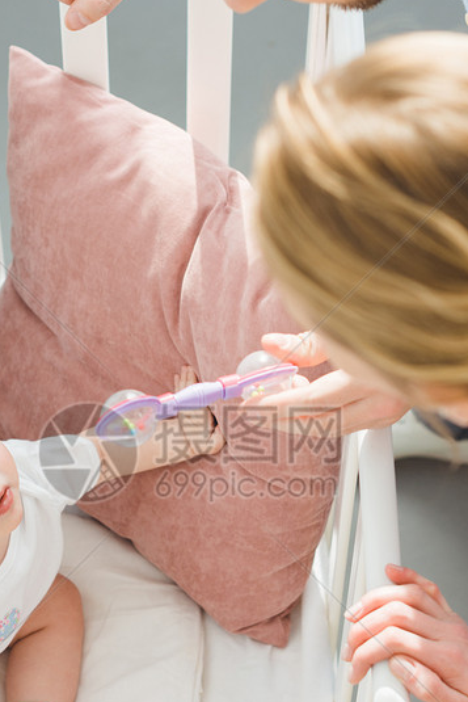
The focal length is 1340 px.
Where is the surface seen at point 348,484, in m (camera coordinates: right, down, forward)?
(0.10, 0.11, 1.13)

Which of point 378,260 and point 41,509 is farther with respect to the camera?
point 41,509

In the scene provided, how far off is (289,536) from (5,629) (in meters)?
0.25

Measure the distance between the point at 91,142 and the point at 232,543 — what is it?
0.38 m

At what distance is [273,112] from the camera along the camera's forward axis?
0.58 m

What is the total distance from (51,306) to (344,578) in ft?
1.17

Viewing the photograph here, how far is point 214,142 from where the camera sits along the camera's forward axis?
1.31 m

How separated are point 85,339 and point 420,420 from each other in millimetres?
579

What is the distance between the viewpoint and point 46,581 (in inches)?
44.9

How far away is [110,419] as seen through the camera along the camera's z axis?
3.76 ft

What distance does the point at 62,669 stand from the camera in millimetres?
1122

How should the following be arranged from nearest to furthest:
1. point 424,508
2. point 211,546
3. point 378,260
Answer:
point 378,260
point 211,546
point 424,508

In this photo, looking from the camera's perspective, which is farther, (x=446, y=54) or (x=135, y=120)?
(x=135, y=120)

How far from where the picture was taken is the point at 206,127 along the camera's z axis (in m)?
1.30

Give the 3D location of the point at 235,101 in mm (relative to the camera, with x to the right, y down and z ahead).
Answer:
(1, -357, 1973)

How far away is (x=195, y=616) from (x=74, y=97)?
0.48 meters

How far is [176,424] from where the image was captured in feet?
3.67

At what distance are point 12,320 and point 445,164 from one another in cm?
78

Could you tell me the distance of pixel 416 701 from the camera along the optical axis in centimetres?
145

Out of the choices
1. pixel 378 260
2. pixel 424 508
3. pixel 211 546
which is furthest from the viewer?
pixel 424 508

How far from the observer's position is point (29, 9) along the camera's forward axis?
6.95ft

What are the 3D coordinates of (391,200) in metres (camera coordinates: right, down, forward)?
(0.06, -0.06, 0.52)

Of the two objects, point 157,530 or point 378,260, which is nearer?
point 378,260
